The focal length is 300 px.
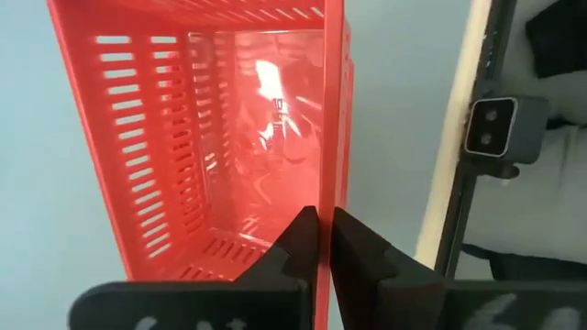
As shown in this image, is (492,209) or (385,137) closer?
(385,137)

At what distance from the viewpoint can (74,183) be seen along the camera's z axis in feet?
0.816

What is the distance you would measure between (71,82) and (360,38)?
0.201m

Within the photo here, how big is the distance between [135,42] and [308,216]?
0.423ft

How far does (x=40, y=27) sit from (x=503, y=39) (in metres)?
0.374

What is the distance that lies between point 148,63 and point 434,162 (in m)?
0.232

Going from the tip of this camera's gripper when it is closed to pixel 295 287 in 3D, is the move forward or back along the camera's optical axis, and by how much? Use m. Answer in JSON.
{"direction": "back", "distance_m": 0.075}

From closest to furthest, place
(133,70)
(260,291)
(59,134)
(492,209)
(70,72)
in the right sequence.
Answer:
1. (260,291)
2. (70,72)
3. (133,70)
4. (59,134)
5. (492,209)

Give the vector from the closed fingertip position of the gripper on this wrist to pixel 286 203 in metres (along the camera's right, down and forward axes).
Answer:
(-0.016, 0.004, 0.084)

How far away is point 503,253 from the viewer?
0.521 m

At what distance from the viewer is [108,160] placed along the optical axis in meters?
0.143

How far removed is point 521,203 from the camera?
48.3cm

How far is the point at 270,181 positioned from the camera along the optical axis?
194mm

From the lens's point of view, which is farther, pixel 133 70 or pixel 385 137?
pixel 385 137

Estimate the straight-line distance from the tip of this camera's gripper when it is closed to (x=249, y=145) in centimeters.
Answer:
9.7

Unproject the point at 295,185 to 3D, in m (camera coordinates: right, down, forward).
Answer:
(0.000, 0.011, 0.188)

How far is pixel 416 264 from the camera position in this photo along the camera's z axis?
0.211 ft

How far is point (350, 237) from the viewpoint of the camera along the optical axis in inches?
3.09

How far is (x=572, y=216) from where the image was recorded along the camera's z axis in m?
0.472

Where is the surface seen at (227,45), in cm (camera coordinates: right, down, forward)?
(-4.1, -7.3, 17.7)

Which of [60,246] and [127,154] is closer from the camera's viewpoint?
[127,154]

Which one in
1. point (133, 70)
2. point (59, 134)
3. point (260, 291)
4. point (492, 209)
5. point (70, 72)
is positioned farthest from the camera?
point (492, 209)

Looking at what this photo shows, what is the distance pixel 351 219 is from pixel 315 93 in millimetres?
98

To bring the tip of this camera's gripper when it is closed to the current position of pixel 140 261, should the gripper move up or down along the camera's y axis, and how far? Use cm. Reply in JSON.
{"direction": "down", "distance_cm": 3.4}

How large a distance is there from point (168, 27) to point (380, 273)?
0.554 ft

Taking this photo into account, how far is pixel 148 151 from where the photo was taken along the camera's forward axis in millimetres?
163

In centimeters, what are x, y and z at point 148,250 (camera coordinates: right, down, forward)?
(-8.5, 4.8, 17.0)
